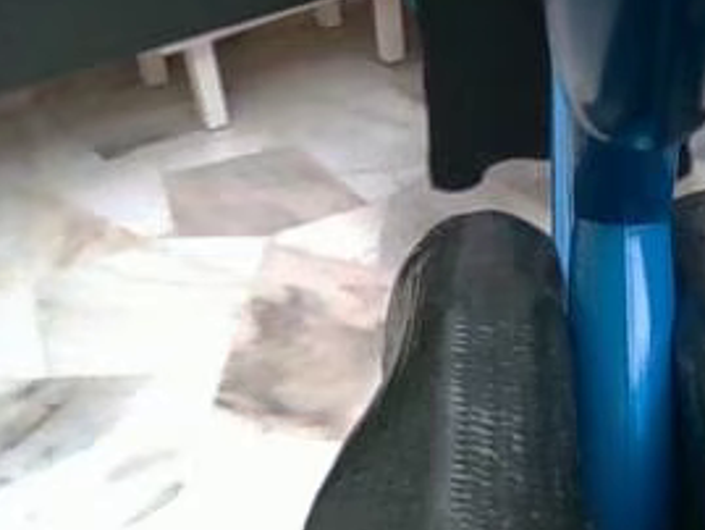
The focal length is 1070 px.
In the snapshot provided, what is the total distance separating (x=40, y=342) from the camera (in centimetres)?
148.3

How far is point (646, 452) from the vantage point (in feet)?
0.236

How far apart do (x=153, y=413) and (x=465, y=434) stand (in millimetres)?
1312

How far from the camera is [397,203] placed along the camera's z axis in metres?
1.638

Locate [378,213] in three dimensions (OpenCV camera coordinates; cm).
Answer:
(4.2, -8.0, 161.8)

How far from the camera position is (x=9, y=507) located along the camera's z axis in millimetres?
1256

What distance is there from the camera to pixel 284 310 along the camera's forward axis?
1.465m

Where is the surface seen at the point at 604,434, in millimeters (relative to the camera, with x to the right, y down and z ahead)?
(18, 12, 73)

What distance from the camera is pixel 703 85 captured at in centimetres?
6.3

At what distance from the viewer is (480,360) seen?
7.1 cm

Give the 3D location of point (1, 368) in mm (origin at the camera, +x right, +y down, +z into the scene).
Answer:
(-439, 128, 1450)

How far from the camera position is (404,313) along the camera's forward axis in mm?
84

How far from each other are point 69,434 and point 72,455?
36 mm

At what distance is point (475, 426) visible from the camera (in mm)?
65

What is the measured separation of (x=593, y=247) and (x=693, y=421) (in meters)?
0.015
